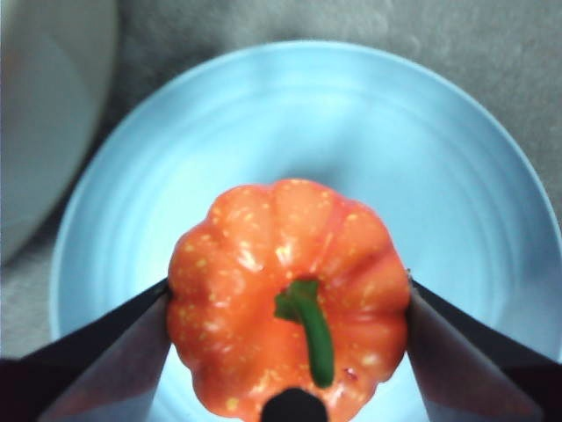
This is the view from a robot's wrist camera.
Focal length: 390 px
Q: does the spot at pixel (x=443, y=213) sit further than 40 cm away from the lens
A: No.
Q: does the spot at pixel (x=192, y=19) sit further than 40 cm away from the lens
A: No.
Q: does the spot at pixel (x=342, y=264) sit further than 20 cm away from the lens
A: No.
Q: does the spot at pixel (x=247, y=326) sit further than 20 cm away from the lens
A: No.
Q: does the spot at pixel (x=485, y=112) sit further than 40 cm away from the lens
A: No.
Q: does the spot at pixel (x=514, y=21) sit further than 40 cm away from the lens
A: No.
